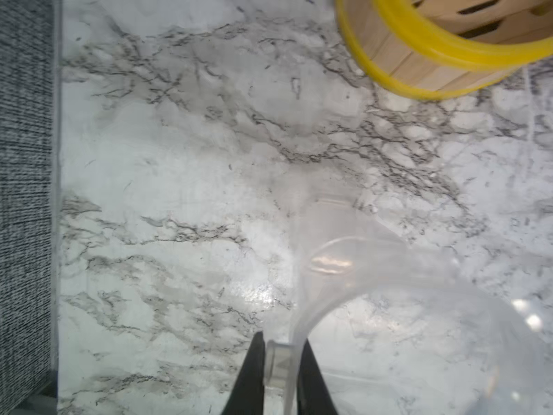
**Question:** does the surface at (426,79) sit closer to the lens than the surface at (361,168) does
**Answer:** Yes

**Question:** Where along the depth axis is the surface at (321,292), counting from the camera?
**Answer:** Approximately 21.0 cm

**Question:** Could you work out the distance between the surface at (269,279) and the surface at (321,292)?
**Answer:** Approximately 4.8 cm

**Question:** depth of the surface at (495,379)
**Answer:** Approximately 21.3 cm

**Question:** Find the distance between the surface at (243,316) and the camera.
**Answer:** Approximately 21.7 cm

**Question:** I want to know how far the surface at (269,279) is from the camera.
**Answer:** Approximately 21.1 cm

**Question:** How much distance separates the camera from the surface at (84,265)?
**Answer:** Approximately 21.9 cm

**Question:** How far is it from the surface at (495,379) over to the surface at (84,265)?
**Answer:** Approximately 39.8 cm

